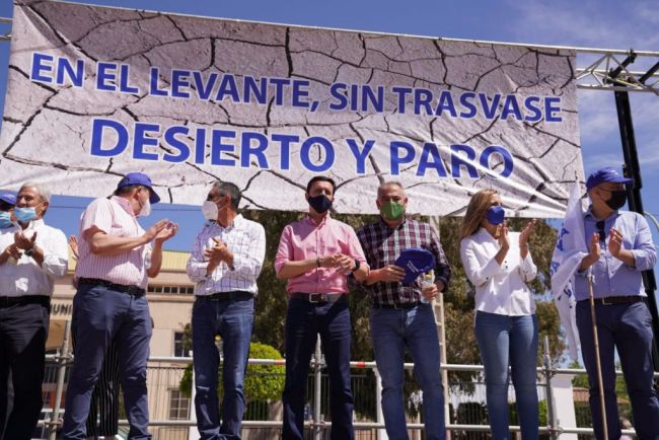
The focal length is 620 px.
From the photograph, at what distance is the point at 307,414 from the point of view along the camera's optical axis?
6477 millimetres

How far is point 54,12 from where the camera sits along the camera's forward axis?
18.2 ft

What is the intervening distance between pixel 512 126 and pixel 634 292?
8.84 feet

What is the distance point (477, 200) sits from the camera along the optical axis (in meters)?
4.08

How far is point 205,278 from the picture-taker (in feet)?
12.4

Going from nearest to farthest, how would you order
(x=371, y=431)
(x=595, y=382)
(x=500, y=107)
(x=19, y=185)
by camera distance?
(x=595, y=382) → (x=19, y=185) → (x=500, y=107) → (x=371, y=431)

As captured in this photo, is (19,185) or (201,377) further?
(19,185)

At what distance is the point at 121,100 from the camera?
544 centimetres

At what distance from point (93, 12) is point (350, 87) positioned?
2442 millimetres

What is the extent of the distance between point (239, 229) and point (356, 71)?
2.63 m

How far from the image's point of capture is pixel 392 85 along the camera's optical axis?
601 centimetres

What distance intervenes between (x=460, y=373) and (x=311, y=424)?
7.46m

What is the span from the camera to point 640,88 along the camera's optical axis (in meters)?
6.48

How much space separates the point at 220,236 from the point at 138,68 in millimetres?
2401

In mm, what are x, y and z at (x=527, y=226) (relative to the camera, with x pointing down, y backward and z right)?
(42, -3922, 1258)

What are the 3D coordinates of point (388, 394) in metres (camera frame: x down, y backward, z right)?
(1.04, -3.66, 0.35)

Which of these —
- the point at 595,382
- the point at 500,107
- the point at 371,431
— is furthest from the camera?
the point at 371,431

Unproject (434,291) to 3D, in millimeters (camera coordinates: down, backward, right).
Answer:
(443, -3834, 651)

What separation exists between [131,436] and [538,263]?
44.4 feet

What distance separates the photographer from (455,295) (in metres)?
15.0

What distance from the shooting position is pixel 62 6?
5562mm

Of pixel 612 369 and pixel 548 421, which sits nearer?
pixel 612 369

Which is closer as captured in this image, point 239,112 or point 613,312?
point 613,312
